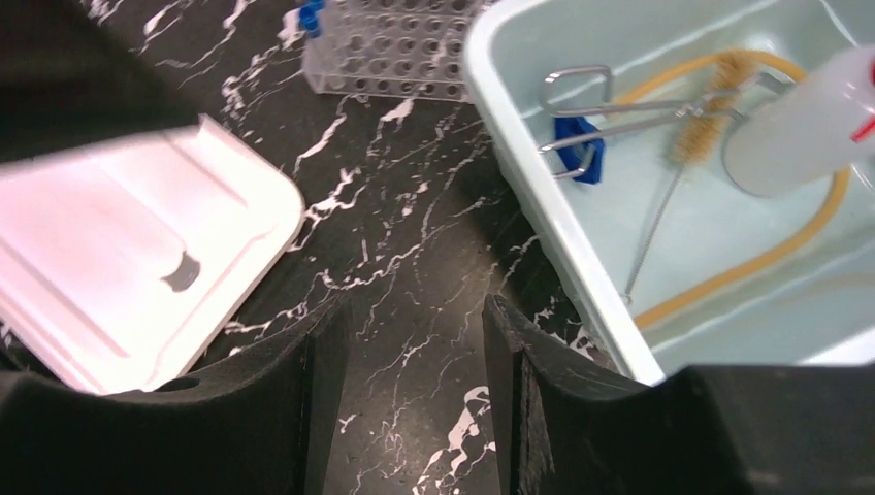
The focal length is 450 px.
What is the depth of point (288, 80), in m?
0.377
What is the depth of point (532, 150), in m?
0.199
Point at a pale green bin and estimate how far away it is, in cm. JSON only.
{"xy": [537, 205], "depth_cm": 19.9}
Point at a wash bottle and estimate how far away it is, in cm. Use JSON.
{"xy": [805, 124], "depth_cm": 26.0}
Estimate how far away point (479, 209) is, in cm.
34.6
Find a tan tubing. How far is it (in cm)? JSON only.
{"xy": [784, 248], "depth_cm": 32.1}
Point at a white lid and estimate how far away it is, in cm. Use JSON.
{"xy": [124, 248], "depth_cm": 35.6}
